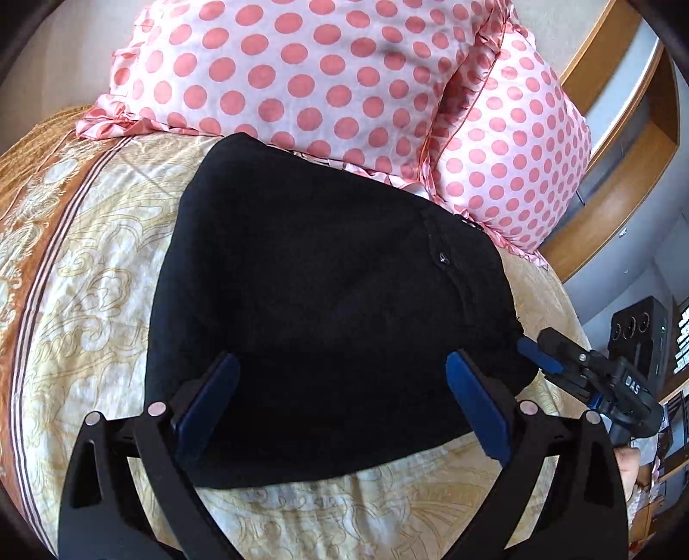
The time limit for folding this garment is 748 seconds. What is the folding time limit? 748 seconds
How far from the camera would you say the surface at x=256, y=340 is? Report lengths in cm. Somewhere near 11.6 cm.
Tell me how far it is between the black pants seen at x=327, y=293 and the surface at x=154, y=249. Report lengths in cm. My estimate is 11.6 cm.
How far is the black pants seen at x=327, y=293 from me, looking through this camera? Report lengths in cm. Approximately 14.9 cm.
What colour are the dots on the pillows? Coral pink
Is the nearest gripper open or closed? Open
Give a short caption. A folded black garment lies on a patterned bedspread in front of polka-dot pillows.
